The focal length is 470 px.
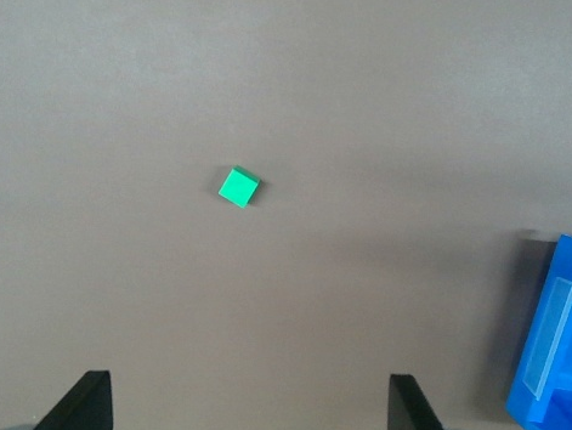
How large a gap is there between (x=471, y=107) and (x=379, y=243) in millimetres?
194

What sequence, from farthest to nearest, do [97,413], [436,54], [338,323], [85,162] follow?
[338,323] > [85,162] > [436,54] > [97,413]

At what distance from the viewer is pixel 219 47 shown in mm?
547

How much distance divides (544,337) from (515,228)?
0.14 metres

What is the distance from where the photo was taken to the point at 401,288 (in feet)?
2.00

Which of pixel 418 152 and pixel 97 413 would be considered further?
pixel 418 152

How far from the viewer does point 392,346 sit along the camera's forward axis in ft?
2.06

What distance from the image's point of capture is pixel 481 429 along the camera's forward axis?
2.145ft

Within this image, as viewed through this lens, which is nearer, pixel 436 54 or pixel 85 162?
pixel 436 54

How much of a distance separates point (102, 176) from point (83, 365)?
271 millimetres

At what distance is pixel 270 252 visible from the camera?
1.975 ft

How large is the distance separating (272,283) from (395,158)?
0.723 feet

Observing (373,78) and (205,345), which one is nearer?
(373,78)

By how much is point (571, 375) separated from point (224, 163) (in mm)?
540

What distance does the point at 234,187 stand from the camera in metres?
0.56

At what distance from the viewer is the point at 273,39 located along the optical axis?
21.39 inches

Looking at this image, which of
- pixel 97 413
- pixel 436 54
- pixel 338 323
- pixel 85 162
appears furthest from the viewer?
pixel 338 323

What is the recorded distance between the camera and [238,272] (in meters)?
0.61

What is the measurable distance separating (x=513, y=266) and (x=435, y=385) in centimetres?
19.3

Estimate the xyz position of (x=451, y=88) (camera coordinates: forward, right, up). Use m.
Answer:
(0.549, 0.191, 0.147)

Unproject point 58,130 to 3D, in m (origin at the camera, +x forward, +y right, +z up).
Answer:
(0.575, -0.279, 0.104)

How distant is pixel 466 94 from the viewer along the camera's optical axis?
0.55 m

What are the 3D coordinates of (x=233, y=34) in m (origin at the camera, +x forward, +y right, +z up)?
(0.543, -0.060, 0.207)
